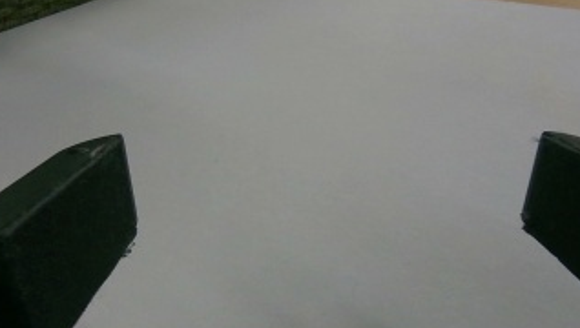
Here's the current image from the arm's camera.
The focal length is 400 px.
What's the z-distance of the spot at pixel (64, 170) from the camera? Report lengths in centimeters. 7.2 centimeters
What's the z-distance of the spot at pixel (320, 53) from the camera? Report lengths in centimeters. 30.2 centimeters
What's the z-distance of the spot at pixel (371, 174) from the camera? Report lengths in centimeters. 19.2 centimeters
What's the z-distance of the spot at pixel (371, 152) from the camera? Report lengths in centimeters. 20.4 centimeters
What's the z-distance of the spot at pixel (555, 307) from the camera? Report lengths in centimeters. 13.4 centimeters
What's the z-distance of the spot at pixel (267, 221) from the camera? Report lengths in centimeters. 17.5 centimeters
